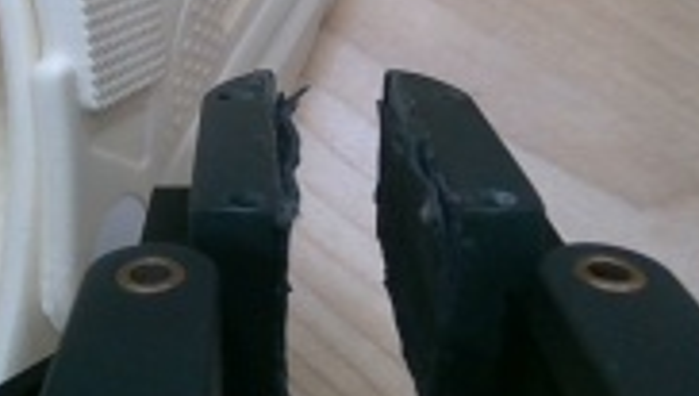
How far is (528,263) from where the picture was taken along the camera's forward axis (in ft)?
0.262

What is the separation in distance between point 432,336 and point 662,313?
2.2 cm

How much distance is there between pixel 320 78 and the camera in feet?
0.580

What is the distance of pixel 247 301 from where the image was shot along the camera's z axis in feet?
0.247

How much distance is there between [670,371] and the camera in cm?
6.6

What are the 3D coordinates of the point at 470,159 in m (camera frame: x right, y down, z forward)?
(0.012, -0.004, 0.087)

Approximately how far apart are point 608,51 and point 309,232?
0.237 ft

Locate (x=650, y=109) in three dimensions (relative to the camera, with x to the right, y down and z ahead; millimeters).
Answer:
(60, -18, 173)

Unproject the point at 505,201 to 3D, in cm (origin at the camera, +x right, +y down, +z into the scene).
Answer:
(1.4, 0.0, 7.9)

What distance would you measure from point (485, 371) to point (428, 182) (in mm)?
19

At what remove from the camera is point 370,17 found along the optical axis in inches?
7.10

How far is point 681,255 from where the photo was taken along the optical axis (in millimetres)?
165

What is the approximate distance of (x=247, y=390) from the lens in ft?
0.253

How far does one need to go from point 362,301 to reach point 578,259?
0.089 m

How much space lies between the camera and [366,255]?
0.167m

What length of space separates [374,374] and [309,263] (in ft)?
0.079

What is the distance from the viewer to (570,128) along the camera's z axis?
0.172 metres
